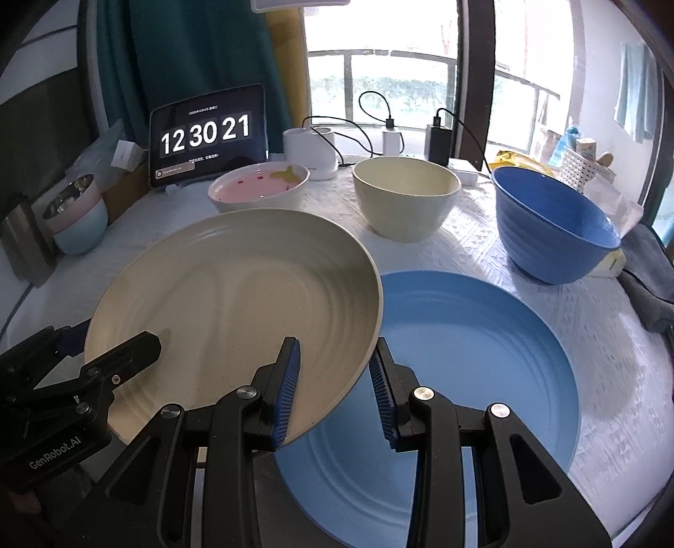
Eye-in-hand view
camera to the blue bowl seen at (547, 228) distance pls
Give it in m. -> approximately 0.151 m
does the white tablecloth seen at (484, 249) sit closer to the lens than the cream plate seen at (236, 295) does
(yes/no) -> no
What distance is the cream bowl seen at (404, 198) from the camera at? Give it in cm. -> approximately 21.5 cm
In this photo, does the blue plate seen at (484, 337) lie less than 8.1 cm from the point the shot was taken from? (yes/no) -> no
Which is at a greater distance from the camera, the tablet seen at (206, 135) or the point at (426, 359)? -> the tablet seen at (206, 135)
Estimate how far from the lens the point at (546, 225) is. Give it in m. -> approximately 0.151 m
